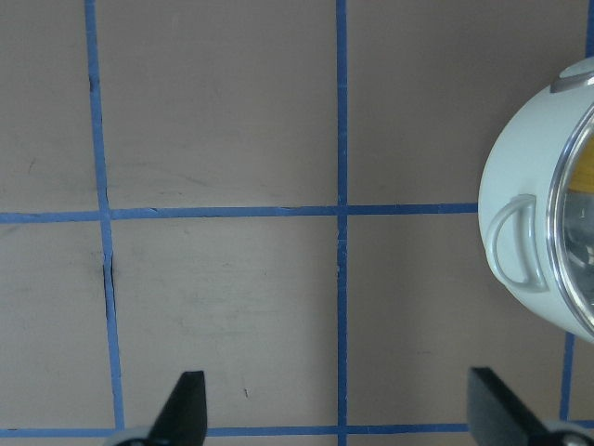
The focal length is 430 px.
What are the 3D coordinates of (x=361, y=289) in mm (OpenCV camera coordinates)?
(62, 69, 442)

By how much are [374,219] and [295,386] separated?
0.196 metres

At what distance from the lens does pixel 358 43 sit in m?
0.412

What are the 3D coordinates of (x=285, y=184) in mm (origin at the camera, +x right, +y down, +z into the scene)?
(-16, -38, 429)

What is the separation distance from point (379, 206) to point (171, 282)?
0.226 metres

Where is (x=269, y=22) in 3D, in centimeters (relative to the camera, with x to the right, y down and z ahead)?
(-3.0, -19.0, 40.9)

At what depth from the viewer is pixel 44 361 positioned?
45.3cm

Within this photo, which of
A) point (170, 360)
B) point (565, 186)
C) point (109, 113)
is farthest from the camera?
point (170, 360)

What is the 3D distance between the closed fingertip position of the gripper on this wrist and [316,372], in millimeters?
310

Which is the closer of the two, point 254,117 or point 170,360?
point 254,117

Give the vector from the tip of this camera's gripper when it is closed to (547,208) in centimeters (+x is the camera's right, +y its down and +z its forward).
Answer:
(16.1, -6.8, 14.2)

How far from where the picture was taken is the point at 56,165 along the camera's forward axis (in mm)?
426

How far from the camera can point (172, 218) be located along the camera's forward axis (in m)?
0.433

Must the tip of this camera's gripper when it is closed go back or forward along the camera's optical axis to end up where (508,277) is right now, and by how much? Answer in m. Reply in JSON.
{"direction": "forward", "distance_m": 0.162}

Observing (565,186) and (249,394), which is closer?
(565,186)

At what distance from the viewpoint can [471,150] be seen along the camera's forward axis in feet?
1.393

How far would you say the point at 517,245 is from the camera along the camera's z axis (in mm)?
333

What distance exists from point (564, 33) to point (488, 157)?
13.6 centimetres

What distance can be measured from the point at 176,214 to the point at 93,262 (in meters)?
0.100

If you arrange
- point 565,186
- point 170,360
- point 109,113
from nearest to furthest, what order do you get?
point 565,186 < point 109,113 < point 170,360

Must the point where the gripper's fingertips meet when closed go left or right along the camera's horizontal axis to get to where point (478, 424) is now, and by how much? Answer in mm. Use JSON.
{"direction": "right", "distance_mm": 45}

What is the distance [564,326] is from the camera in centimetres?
34.0

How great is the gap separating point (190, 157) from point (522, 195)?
298 millimetres

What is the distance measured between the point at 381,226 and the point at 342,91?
0.138 meters

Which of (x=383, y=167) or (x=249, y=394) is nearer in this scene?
(x=383, y=167)

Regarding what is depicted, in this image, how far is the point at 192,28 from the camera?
1.343 feet

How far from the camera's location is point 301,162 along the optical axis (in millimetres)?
426
